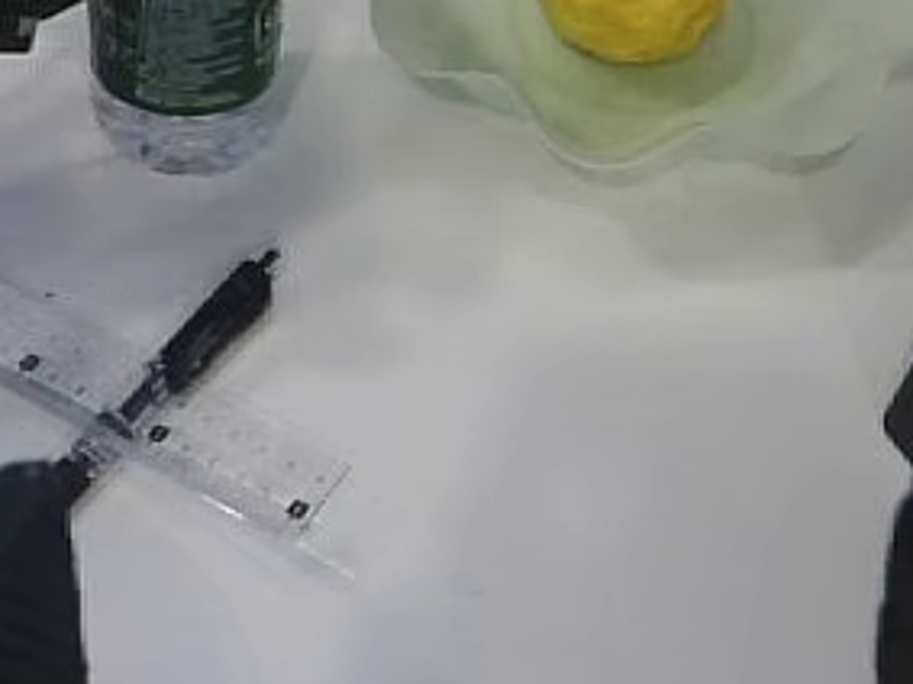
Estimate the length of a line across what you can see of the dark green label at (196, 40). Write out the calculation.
Actual size: about 5.9 cm
Edge pixels: (96, 63), (279, 23)
Size in pixels = sqrt((279 - 96)^2 + (63 - 23)^2) = 187 px
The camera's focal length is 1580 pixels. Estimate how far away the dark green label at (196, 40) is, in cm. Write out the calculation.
Depth = focal length * actual size / size in pixels = 1580 * 5.9 / 187 = 49.9 cm
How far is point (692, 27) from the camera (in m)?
0.551
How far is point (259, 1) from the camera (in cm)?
49.8
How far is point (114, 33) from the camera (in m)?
0.494
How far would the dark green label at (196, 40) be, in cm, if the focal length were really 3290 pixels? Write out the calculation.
Depth = focal length * actual size / size in pixels = 3290 * 5.9 / 187 = 103.8 cm
